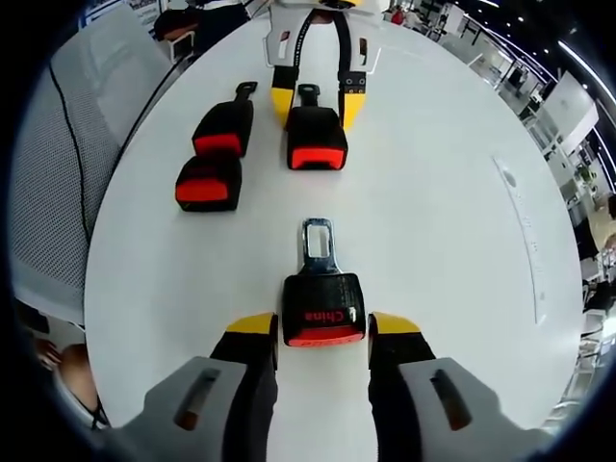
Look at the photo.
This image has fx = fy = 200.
Q1. Looking at this photo, is the spot at pixel (395,351) farther from the camera than the spot at pixel (199,293)?
A1. no

Q2. Compare the depth of the spot at pixel (445,254) and the spot at pixel (282,134). Which is farther? Tell me briefly.
A2. I'd go with the spot at pixel (282,134).

Q3. The spot at pixel (216,179) — depth, in centimeters? Tell me briefly.
A3. Roughly 13.3 centimeters.

Q4. Let me know the depth of the spot at pixel (242,199). In centimeters, please. Tell me briefly.
A4. Looks like 16.0 centimeters.

Q5. Could you estimate how far the spot at pixel (184,269) is from the camera, in centimeters? Tell me briefly.
A5. Estimated at 13.2 centimeters.

Q6. Give the 3D distance separating the spot at pixel (184,269) and the spot at pixel (445,254). In centimeters, please. Tell me briefly.
A6. I'd say 22.5 centimeters.

Q7. Please determine how far apart the spot at pixel (395,351) and the spot at pixel (199,293) are. In centimeters, please. Tell me briefly.
A7. I'd say 13.1 centimeters.

